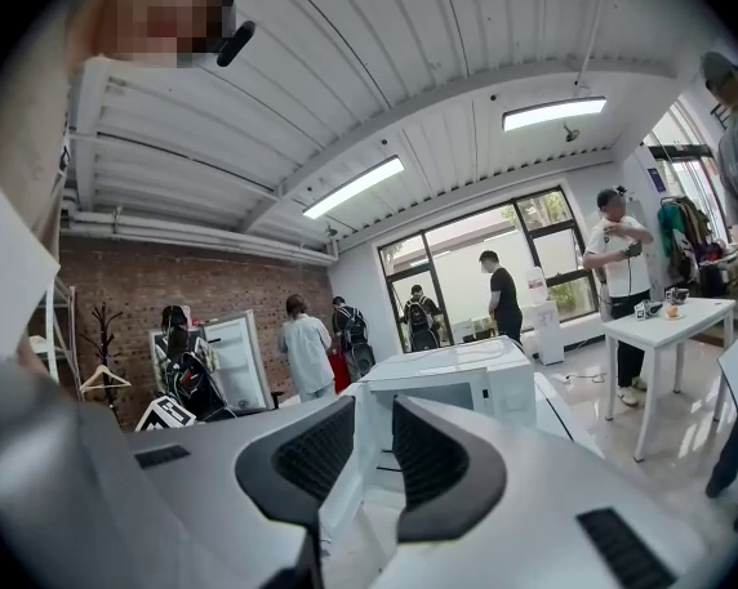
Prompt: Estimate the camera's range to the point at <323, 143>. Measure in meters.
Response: 1.625 meters

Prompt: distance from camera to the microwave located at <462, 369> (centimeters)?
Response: 42.1 centimeters

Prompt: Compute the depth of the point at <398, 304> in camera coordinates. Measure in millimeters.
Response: 3735 millimeters

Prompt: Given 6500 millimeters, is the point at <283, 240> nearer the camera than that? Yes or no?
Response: yes

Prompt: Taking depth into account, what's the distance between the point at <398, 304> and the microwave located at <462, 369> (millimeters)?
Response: 3330 millimeters

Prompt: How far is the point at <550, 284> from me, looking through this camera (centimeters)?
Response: 251.2 centimeters

